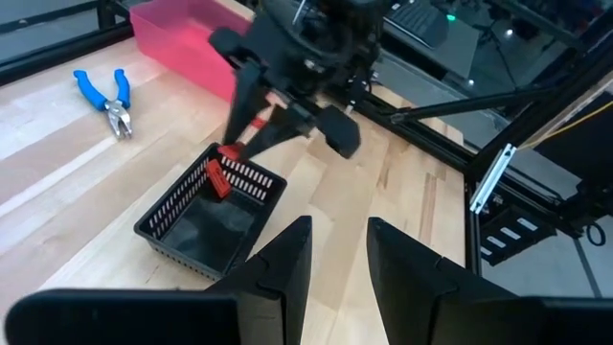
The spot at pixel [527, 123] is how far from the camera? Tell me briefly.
It's 23.6 inches away.
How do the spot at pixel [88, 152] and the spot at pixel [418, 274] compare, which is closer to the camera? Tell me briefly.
I'd say the spot at pixel [418, 274].
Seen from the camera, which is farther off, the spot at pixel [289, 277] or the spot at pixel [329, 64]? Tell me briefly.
The spot at pixel [329, 64], by depth.
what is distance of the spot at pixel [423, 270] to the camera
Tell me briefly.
Estimated at 2.6 inches.
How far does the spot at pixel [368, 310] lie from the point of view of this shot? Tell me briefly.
Around 15.9 inches.
